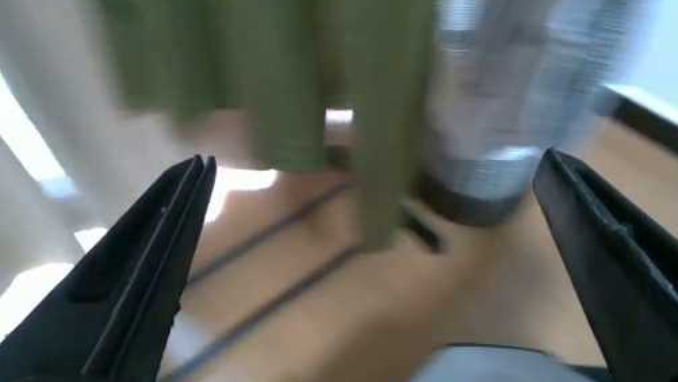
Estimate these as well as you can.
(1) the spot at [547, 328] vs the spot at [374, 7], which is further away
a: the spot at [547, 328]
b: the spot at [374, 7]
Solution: a: the spot at [547, 328]
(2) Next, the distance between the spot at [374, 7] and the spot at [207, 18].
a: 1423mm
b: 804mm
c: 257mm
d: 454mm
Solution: c: 257mm
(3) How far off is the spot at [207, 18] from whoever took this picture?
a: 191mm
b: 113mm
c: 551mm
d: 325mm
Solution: c: 551mm
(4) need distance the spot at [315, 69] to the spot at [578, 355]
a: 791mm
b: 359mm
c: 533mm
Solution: a: 791mm
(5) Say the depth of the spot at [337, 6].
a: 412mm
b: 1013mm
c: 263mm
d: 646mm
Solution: a: 412mm
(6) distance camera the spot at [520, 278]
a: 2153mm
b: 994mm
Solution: b: 994mm
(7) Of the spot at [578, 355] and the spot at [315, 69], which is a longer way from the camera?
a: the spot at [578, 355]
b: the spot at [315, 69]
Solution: a: the spot at [578, 355]
